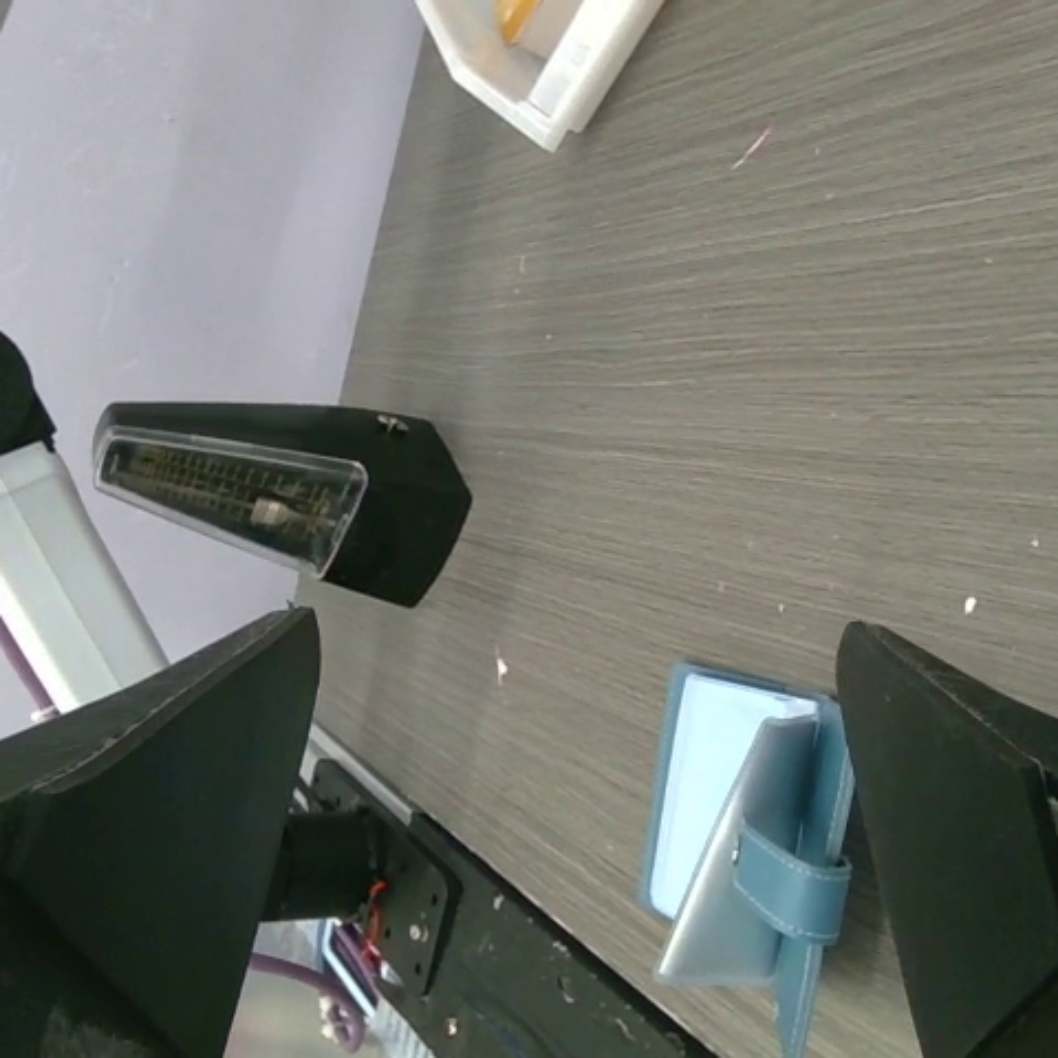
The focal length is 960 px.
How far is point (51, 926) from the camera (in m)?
0.079
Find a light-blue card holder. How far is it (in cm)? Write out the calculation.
Location: (754, 783)
Opposite edges: (731, 987), (772, 685)
Apparent size = sqrt((772 - 731)^2 + (987 - 685)^2) = 305 px
True size ≈ 10.5 cm
Distance = focal length * true size / apparent size = 960 * 10.5 / 305 = 33.0 cm
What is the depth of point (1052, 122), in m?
0.321
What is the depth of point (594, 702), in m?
0.458
